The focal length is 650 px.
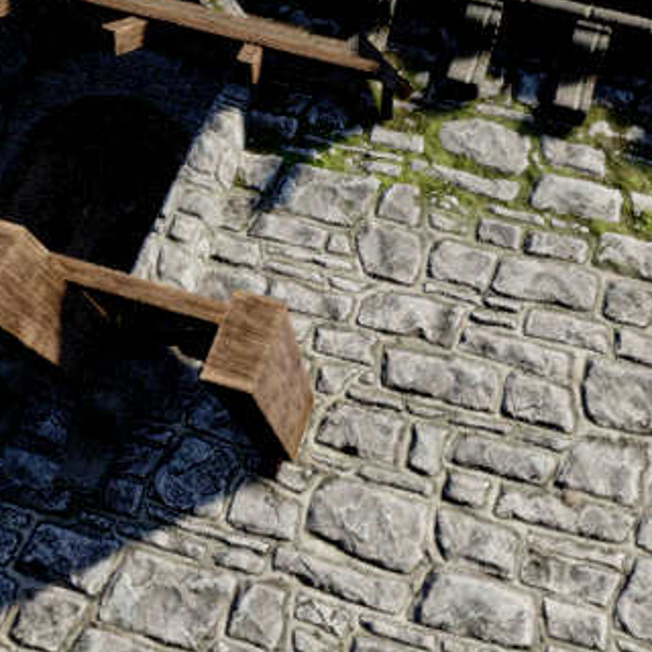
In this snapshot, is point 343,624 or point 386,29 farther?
point 386,29

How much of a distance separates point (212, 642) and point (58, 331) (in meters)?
2.37

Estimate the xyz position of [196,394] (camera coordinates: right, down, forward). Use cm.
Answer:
(-101, 56, 524)

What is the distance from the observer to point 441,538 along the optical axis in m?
4.65

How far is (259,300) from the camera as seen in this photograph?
3517mm

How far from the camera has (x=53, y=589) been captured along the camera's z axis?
4722 millimetres

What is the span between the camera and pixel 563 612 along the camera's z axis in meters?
4.39

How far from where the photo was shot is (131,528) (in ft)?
15.9

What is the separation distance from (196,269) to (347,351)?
1427 mm

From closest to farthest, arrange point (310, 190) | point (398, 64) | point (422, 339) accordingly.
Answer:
point (422, 339)
point (310, 190)
point (398, 64)

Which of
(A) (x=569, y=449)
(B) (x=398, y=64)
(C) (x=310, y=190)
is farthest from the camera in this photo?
(B) (x=398, y=64)

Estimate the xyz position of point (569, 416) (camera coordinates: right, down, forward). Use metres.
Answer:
(1.92, 0.72, 4.94)

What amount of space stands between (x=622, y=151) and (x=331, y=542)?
431cm

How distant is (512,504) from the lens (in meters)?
4.71

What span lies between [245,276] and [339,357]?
1.09 metres

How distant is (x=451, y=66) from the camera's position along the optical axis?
618 centimetres

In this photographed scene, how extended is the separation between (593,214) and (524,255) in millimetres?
755

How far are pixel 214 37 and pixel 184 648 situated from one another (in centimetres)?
502

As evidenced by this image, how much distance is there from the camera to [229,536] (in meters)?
4.77

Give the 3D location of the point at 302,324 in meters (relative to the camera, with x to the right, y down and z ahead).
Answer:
(-0.17, 0.01, 5.41)

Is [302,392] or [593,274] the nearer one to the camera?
[302,392]

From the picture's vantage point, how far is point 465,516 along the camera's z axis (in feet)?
15.4

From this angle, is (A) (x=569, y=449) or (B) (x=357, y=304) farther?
(B) (x=357, y=304)
